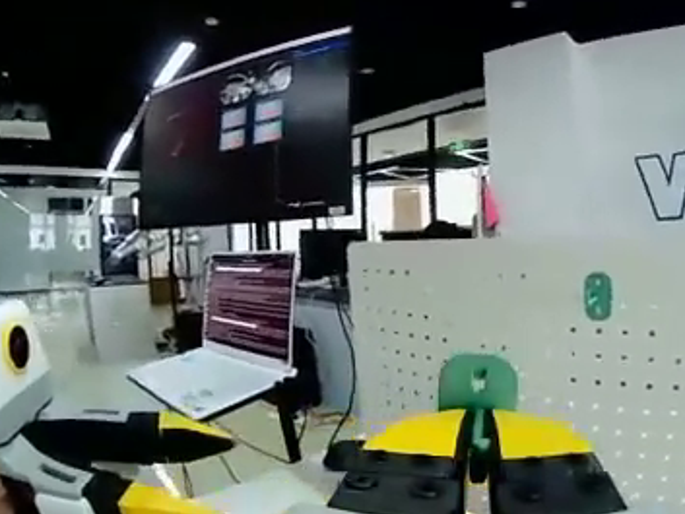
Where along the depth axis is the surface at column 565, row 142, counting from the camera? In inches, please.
95.0in.
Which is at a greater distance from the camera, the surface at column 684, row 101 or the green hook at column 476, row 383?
The surface at column 684, row 101.
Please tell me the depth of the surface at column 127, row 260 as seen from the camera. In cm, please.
426.5cm.
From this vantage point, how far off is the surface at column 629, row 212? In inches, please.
88.2in.
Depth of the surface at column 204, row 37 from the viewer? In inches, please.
115.7in.
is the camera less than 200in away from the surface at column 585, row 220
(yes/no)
Yes.
